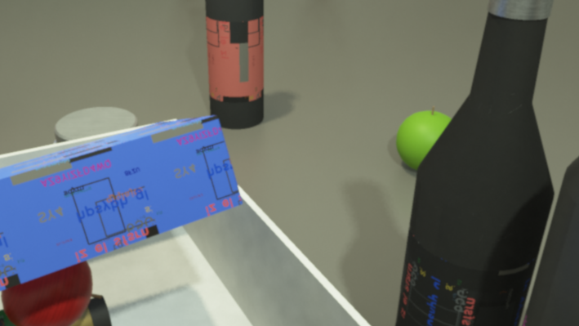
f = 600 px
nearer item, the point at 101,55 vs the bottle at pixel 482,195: The bottle at pixel 482,195
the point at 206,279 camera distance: 54.6 centimeters
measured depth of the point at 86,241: 32.1 centimeters
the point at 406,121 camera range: 71.9 centimeters
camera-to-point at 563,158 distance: 77.1 centimeters
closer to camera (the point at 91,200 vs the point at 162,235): The point at 91,200
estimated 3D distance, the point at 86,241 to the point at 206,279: 23.6 centimeters
